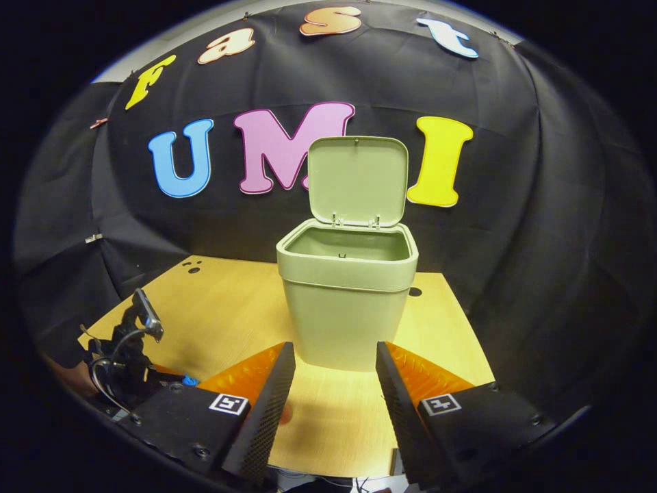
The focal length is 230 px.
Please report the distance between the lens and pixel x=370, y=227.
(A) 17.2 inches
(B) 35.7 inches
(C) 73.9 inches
(A) 17.2 inches
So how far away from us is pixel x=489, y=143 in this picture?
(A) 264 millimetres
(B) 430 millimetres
(B) 430 millimetres
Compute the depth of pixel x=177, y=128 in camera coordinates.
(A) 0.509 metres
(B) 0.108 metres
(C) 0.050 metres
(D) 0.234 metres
(A) 0.509 metres
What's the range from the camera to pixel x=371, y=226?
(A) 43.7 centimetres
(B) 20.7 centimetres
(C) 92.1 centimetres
(A) 43.7 centimetres
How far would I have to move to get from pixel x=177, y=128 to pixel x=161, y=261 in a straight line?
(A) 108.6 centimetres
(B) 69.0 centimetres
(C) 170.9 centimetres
(B) 69.0 centimetres
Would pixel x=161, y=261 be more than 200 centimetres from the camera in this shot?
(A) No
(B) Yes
(A) No
